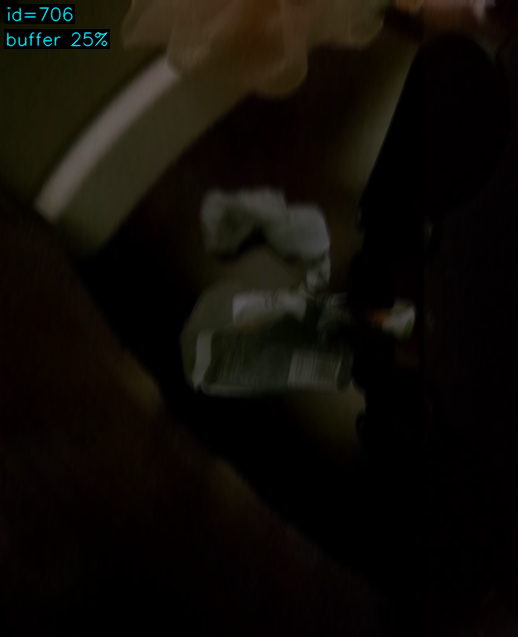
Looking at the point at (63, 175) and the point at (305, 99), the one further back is the point at (305, 99).
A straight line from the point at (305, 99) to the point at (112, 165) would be 22.3 cm long.
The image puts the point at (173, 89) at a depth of 18.6 cm.
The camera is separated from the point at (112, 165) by 20.2 cm.
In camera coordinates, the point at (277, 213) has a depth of 22.8 cm.
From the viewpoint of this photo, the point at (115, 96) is 17.4 cm away.
